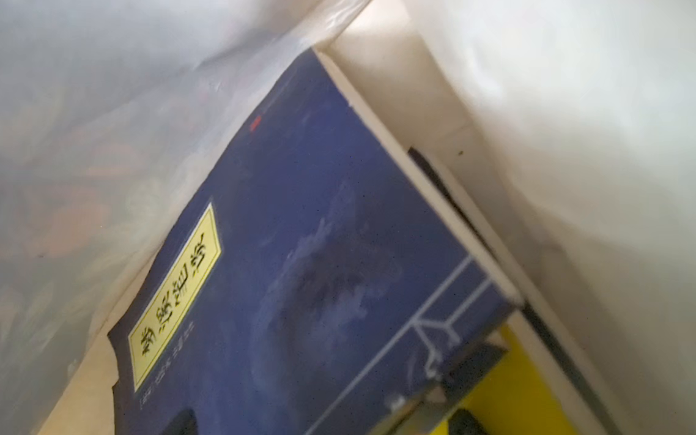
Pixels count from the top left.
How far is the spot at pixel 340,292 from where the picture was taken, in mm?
In this image, the depth of the spot at pixel 340,292 is roughly 107 mm.

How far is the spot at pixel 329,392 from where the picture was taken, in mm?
In this image, the depth of the spot at pixel 329,392 is roughly 102 mm.

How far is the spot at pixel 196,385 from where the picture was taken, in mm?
In this image, the depth of the spot at pixel 196,385 is roughly 144 mm.

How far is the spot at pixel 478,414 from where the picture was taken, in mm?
In this image, the depth of the spot at pixel 478,414 is roughly 101 mm.

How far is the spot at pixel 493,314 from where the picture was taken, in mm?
In this image, the depth of the spot at pixel 493,314 is roughly 79 mm.

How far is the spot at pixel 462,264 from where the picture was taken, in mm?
In this image, the depth of the spot at pixel 462,264 is roughly 84 mm.

